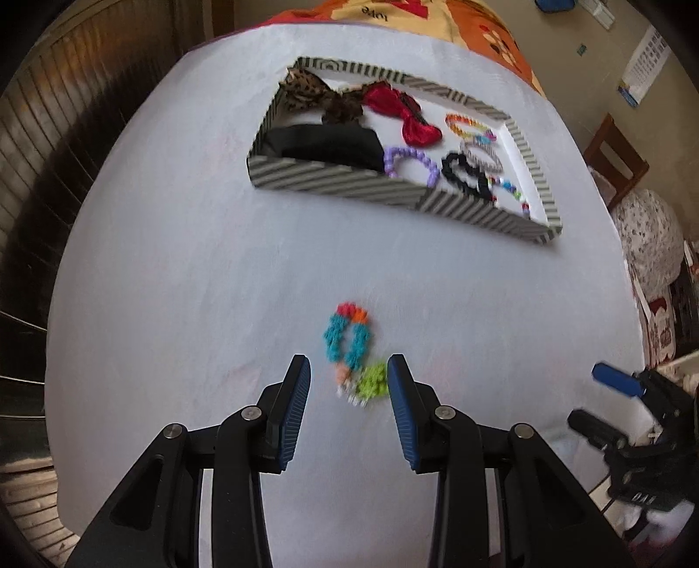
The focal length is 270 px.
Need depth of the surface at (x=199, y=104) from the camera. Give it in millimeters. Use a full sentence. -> The surface at (x=199, y=104) lies at roughly 233mm from the camera.
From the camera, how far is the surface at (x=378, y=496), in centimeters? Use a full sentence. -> In camera coordinates, the surface at (x=378, y=496) has a depth of 15.1cm.
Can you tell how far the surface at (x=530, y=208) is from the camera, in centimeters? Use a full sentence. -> From where the picture was taken, the surface at (x=530, y=208) is about 27.3cm away.
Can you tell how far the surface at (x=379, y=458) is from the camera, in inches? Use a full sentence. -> The z-distance from the camera to the surface at (x=379, y=458) is 6.4in.
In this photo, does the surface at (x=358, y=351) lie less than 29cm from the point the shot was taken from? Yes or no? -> Yes.
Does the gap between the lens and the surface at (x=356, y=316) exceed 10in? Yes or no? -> No.
